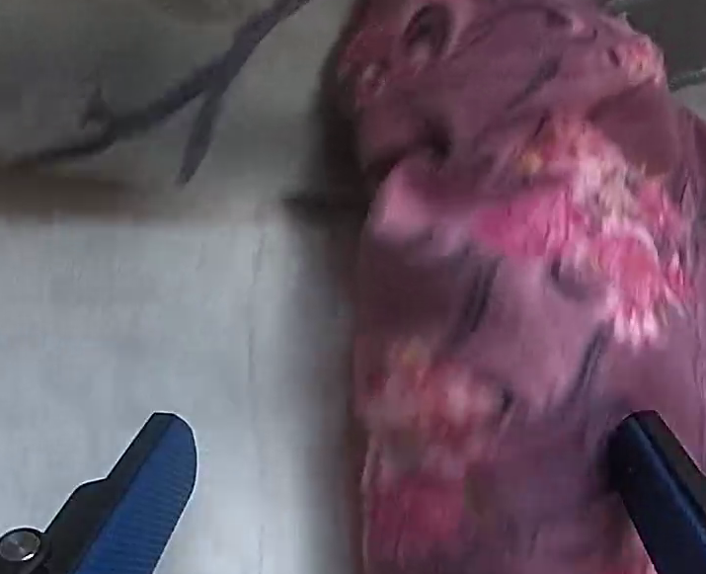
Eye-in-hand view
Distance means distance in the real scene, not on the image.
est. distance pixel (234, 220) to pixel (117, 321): 0.04 m.
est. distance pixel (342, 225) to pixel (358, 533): 0.09 m.
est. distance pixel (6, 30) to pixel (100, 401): 0.10 m.
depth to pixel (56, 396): 0.14 m.
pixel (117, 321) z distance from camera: 0.15 m.
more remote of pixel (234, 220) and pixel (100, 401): Pixel (234, 220).
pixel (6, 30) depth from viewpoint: 0.12 m.
